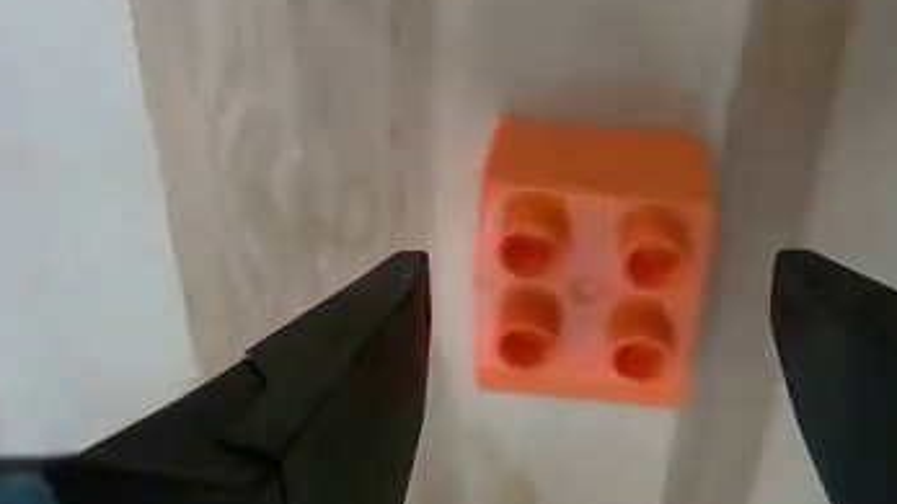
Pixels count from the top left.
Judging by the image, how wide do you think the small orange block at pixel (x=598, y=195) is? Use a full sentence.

The small orange block at pixel (x=598, y=195) has a width of 3.1 cm.

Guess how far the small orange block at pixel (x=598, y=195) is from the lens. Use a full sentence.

Relative to the camera, the small orange block at pixel (x=598, y=195) sits at a depth of 11.0 cm.

